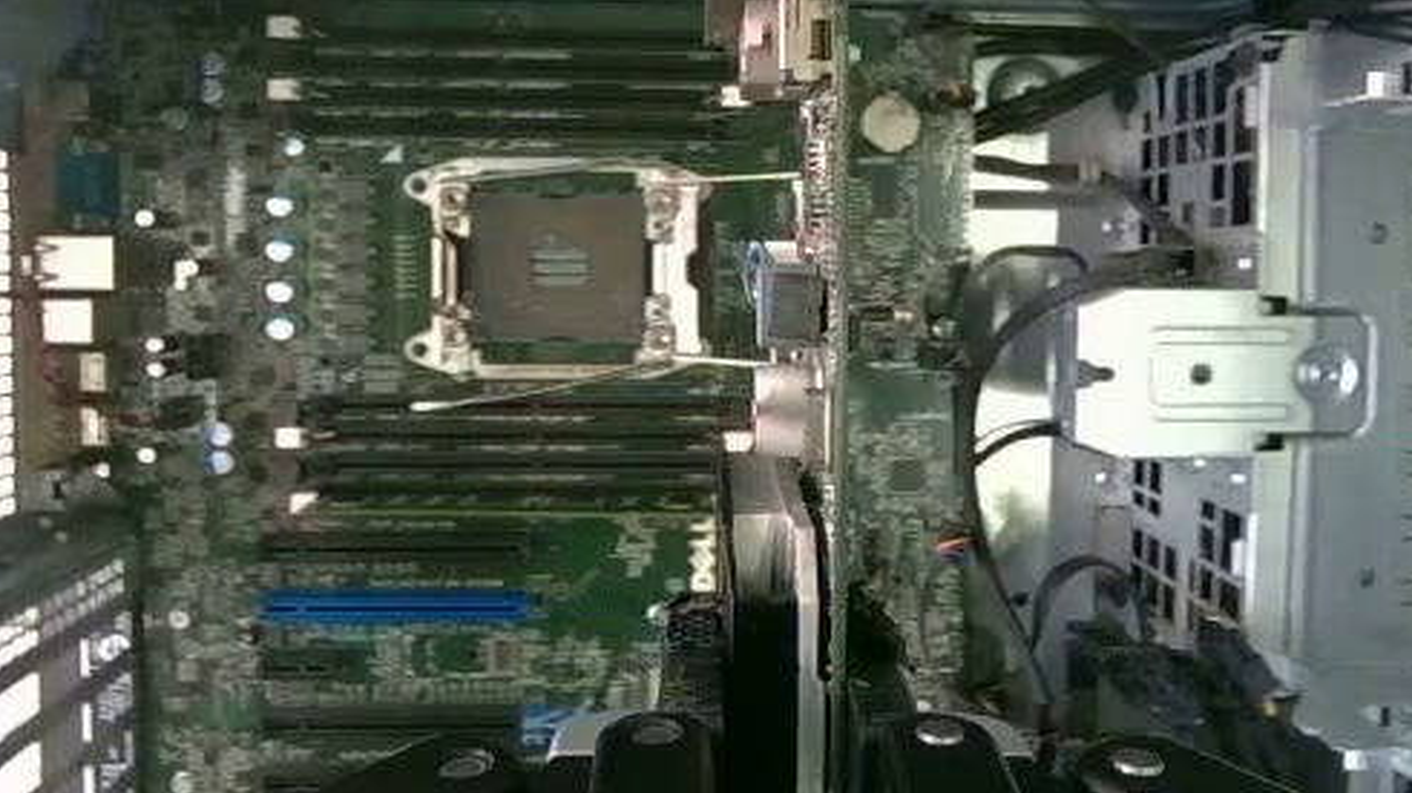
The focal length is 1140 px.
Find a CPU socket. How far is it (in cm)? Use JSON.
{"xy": [556, 254], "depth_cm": 38.6}
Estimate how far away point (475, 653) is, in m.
0.392
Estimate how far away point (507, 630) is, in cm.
39.2
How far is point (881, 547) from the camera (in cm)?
39.9
